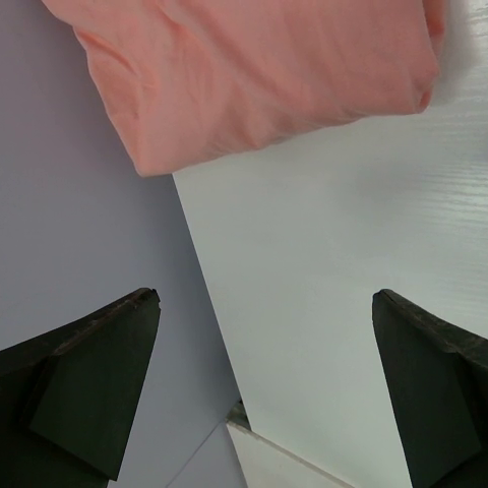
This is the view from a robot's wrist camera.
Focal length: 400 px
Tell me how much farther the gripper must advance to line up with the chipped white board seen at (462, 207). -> Roughly 0.061 m.
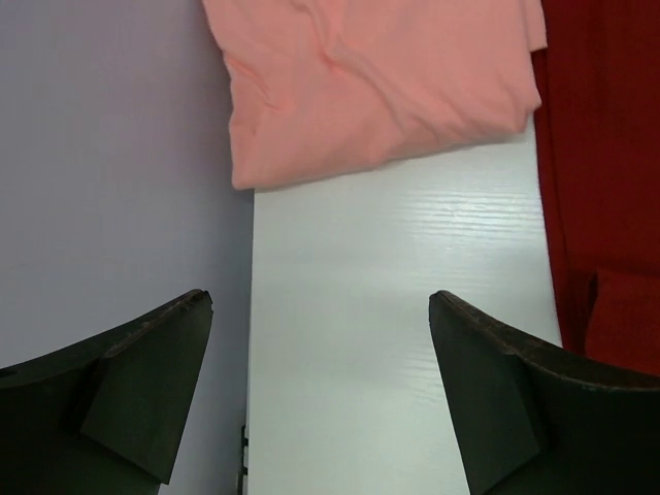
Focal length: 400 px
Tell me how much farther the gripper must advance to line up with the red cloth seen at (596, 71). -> Roughly 0.171 m.
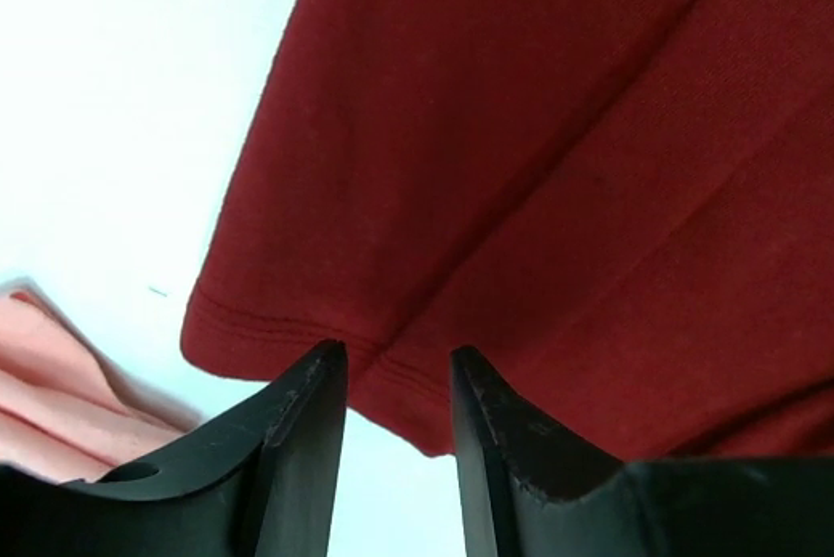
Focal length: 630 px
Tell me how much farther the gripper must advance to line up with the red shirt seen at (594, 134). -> Roughly 0.017 m.
